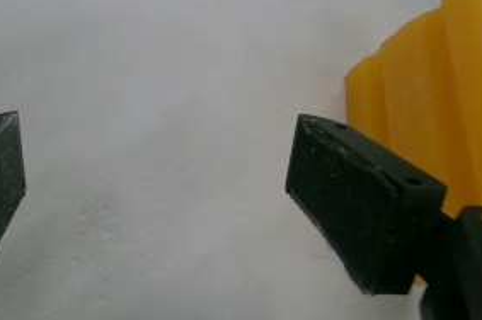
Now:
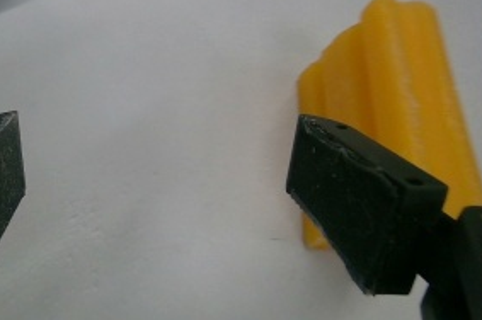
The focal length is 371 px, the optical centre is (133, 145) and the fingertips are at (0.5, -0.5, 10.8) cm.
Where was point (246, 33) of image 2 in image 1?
[289, 20]
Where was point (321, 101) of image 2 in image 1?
[378, 99]
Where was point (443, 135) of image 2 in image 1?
out of view
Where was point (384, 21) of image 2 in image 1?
[478, 3]
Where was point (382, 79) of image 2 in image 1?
[474, 72]
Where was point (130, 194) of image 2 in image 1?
[149, 193]
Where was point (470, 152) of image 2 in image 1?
out of view
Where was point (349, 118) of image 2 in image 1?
[421, 118]
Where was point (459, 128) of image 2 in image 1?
out of view
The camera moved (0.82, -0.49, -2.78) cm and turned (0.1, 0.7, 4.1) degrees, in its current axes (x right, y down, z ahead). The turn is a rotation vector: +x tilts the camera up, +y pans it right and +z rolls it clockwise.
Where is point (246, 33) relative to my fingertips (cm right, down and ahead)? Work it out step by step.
Same point in image 1: (289, 20)
Lens distortion: small
Without the rotation = (289, 20) rotated by (-0.1, -0.7, -4.1) degrees = (274, 11)
Parallax in x = 274 - 246 = 28 px
Pixels from centre = 274 - 133 = 141 px
Depth = (focal length * move right - pixels from centre * move ahead) / parallax = (371 * 0.82 - 141 * (-2.78)) / 28 = (304.22 - (-391.98)) / 28 = 696.2 / 28 = 24.9 cm
Right of the camera = (x - centre x) * depth / focal length = (246 - 133) * 24.9 / 371 = 7.6 cm
Down from the camera = (y - centre y) * depth / focal length = (33 - 145) * 24.9 / 371 = -7.5 cm
From the fingertips = (right, down, depth) - fingertips = (7.6, -7.5, 24.9) - (0.5, -0.5, 10.8) = (7.1, -7.0, 14.1) cm
Between the fingers? no
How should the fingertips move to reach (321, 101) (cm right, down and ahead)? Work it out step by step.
Same point in image 1: (378, 99)
Lens distortion: small
Without the rotation = (378, 99) rotated by (-0.1, -0.7, -4.1) degrees = (368, 83)
Parallax in x = 368 - 321 = 47 px
Pixels from centre = 368 - 133 = 235 px
Depth = (focal length * move right - pixels from centre * move ahead) / parallax = (371 * 0.82 - 235 * (-2.78)) / 47 = (304.22 - (-653.3)) / 47 = 957.52 / 47 = 20.4 cm
Right of the camera = (x - centre x) * depth / focal length = (321 - 133) * 20.4 / 371 = 10.3 cm
Down from the camera = (y - centre y) * depth / focal length = (101 - 145) * 20.4 / 371 = -2.4 cm
From the fingertips = (right, down, depth) - fingertips = (10.3, -2.4, 20.4) - (0.5, -0.5, 10.8) = (9.8, -1.9, 9.6) cm
Between the fingers? no
